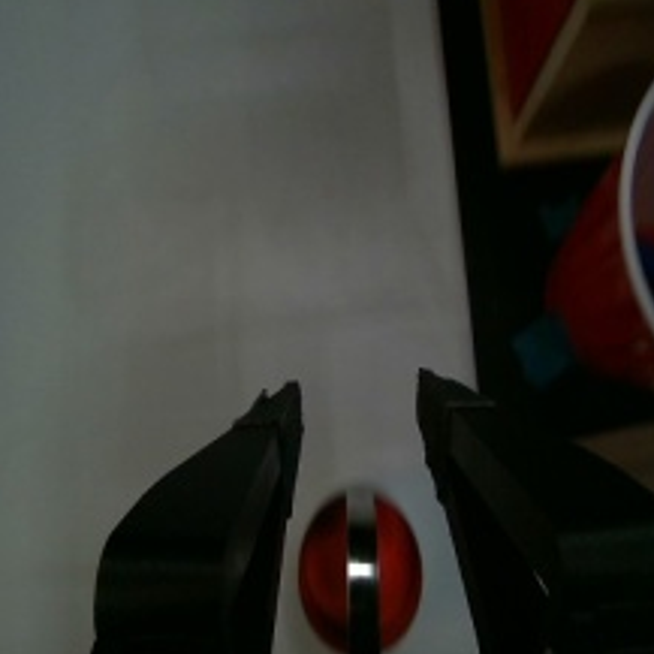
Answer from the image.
Would you say the point at (519, 339) sits under 35 cm away from the camera?
Answer:
Yes.
Is the white cutting board near (221, 230) farther from the camera than the point at (263, 568), or is it the other way around?
Answer:
That would be the white cutting board near (221, 230).
The point at (191, 278) and the point at (619, 595): which one is nearer to the camera?
Answer:
the point at (619, 595)
Find the depth of the point at (19, 531).
Answer:
22.8 cm or so.
Quick one: depth of the point at (31, 73)?
Answer:
About 26.4 cm.
What's the range from the camera to the point at (73, 396)?
Answer:
It's about 23.9 cm away.
